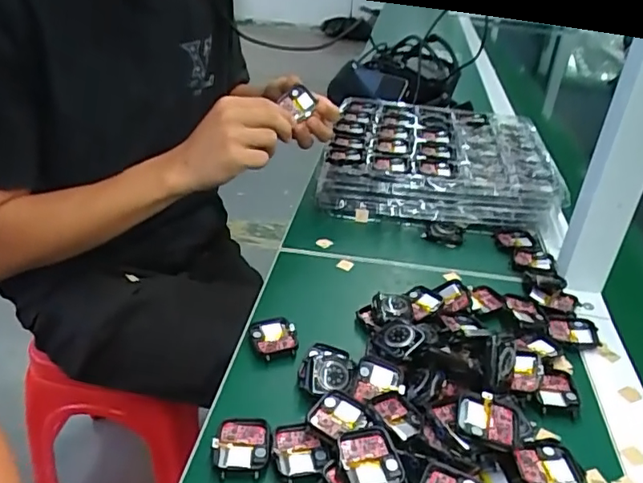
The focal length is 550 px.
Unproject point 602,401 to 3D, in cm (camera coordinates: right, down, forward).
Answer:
(22.2, 12.6, 43.2)

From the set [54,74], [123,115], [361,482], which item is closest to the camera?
[361,482]

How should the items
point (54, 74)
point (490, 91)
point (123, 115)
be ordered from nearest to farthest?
1. point (54, 74)
2. point (123, 115)
3. point (490, 91)

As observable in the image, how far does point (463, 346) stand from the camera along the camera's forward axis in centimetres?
43.0

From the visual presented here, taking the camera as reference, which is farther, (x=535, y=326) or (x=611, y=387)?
(x=535, y=326)

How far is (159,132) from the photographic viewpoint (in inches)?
31.97

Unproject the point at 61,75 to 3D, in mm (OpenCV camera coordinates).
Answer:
(-273, -174, 575)

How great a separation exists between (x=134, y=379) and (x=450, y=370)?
45.6 centimetres

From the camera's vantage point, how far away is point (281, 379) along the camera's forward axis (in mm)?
444

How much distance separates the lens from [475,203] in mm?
646

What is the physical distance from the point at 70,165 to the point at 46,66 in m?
0.128

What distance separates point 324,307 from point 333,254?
0.194 feet

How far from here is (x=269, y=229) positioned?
2.068 metres

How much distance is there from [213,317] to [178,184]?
0.192 meters

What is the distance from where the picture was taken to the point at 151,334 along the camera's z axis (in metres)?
0.681

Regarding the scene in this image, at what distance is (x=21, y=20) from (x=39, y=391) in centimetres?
58.9

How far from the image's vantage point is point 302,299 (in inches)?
23.79

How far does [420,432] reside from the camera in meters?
0.376

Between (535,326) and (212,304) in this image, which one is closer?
(535,326)

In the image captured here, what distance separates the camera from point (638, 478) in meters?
0.381

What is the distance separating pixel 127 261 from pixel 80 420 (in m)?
0.674

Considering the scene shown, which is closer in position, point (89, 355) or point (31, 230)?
point (31, 230)

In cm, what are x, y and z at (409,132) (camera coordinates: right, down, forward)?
(11.9, -14.7, 74.3)
